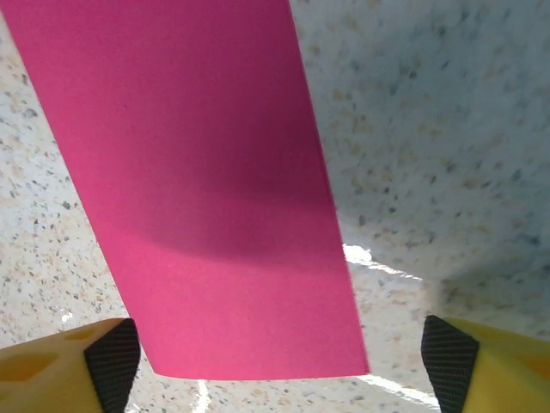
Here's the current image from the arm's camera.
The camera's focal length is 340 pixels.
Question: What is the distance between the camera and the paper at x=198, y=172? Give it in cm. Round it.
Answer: 11 cm

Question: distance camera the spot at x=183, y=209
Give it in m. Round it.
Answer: 0.12 m

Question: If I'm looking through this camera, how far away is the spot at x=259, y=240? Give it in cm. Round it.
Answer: 11 cm

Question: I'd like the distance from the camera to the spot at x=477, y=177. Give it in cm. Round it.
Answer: 8 cm

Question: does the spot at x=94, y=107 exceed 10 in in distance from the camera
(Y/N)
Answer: N

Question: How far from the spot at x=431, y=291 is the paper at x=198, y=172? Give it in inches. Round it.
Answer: 3 in

